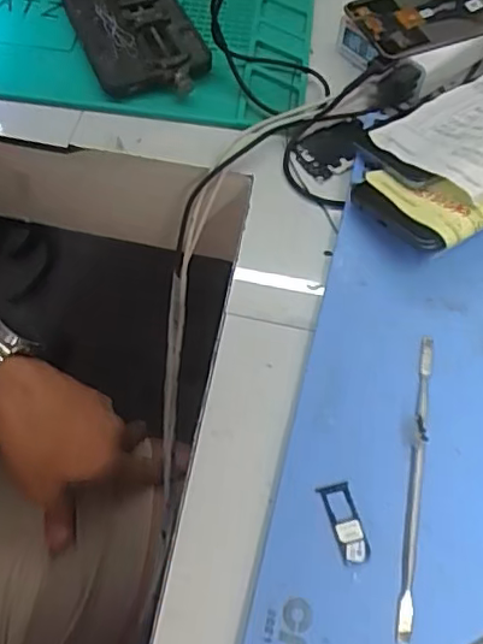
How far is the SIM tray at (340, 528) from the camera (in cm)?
34.3
